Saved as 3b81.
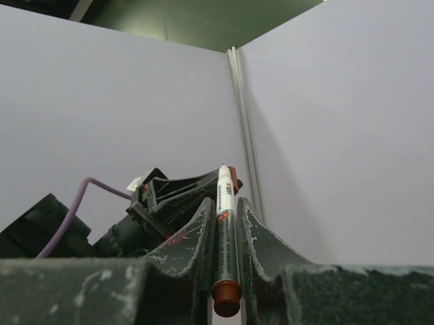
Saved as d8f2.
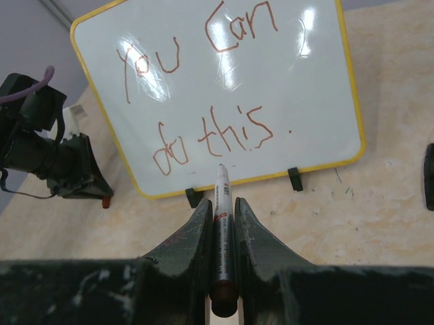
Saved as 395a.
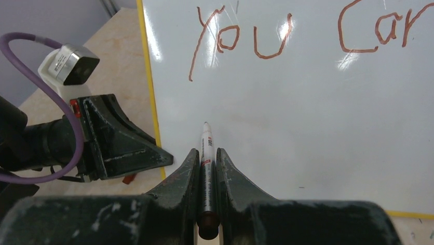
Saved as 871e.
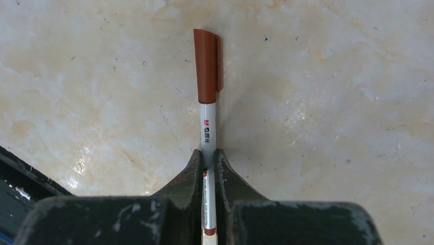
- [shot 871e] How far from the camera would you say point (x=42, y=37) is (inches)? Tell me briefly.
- I'd estimate 6 inches.
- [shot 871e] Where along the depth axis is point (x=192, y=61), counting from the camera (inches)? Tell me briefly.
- 5 inches from the camera.
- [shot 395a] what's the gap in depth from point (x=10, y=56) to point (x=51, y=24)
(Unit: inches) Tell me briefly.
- 14 inches, approximately.
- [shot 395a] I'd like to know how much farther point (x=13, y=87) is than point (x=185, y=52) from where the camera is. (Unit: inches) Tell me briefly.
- Roughly 11 inches.
